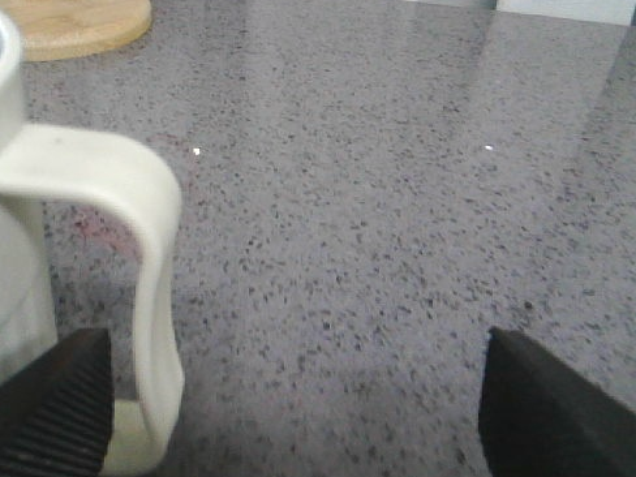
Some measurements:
what is distance of the spot at (249, 276) to the camera
(A) 8 inches (B) 26 inches (C) 15 inches
A
ok so the spot at (416, 155) and the spot at (312, 254), which one is further away from the camera in this shot
(A) the spot at (416, 155) (B) the spot at (312, 254)
A
What's the camera depth reading for the spot at (550, 168)?
(A) 11 inches (B) 19 inches (C) 7 inches
A
I need to know which is nearer the camera, the spot at (628, 21) or the spot at (598, 240).
(A) the spot at (628, 21) (B) the spot at (598, 240)
B
how far is it the spot at (598, 240) to the spot at (312, 254)
(A) 4 inches (B) 3 inches (C) 7 inches (D) 11 inches
A
Estimate the distance from the camera to the spot at (90, 352).
(A) 9 inches (B) 4 inches
B
What's the length of the vector from the spot at (90, 352) to the spot at (249, 276)?
(A) 7 inches (B) 10 inches (C) 4 inches (D) 16 inches
C
what is distance between the spot at (416, 155) and the spot at (550, 168)
No need to be exact.
2 inches
